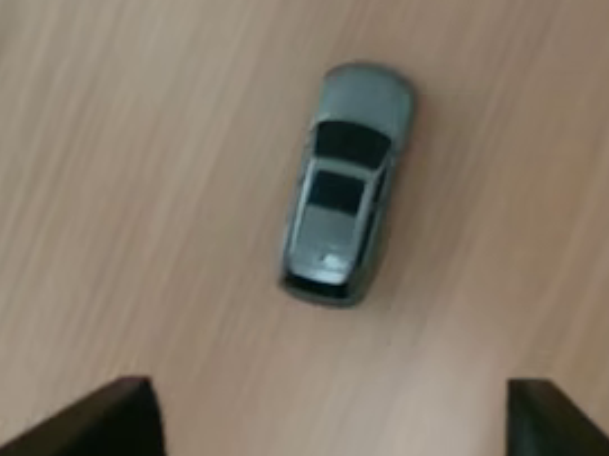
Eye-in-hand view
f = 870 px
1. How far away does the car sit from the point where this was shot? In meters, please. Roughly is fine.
The depth is 0.24 metres.
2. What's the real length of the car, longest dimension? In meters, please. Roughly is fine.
I make the car about 0.07 metres.
